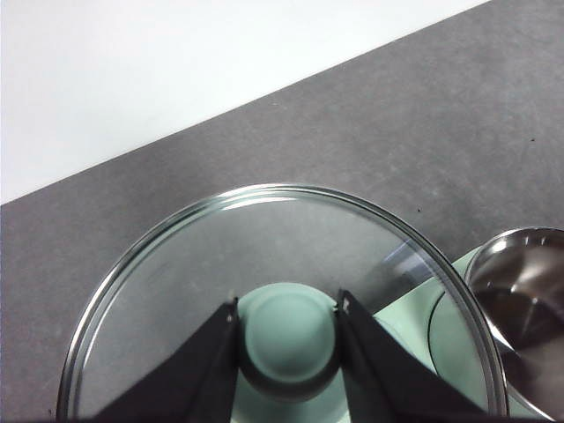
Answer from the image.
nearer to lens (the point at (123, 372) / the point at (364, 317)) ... the point at (364, 317)
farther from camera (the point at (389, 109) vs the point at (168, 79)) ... the point at (389, 109)
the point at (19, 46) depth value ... 39cm
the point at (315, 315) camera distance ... 11cm
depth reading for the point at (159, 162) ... 55cm
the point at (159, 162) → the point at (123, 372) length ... 28cm
